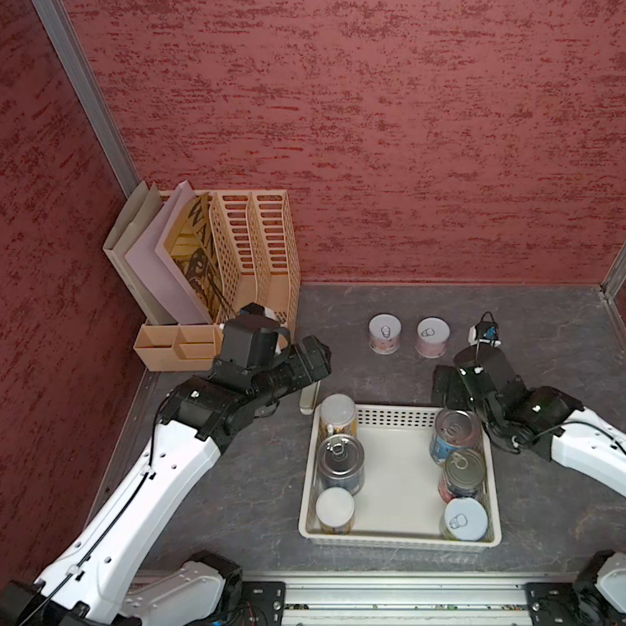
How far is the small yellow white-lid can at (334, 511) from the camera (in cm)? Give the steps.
True size: about 7.9 cm
Opposite edges: (334, 487), (334, 535)
Size in pixels = 535 - 487 = 48 px
Focal length: about 450 px
Depth = focal length * true size / size in pixels = 450 * 7.9 / 48 = 74.1 cm
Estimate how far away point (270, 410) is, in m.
0.991
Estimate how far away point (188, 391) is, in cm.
51.2
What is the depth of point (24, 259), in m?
0.722
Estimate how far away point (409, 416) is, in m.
0.920
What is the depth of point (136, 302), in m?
0.976
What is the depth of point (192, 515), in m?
0.852
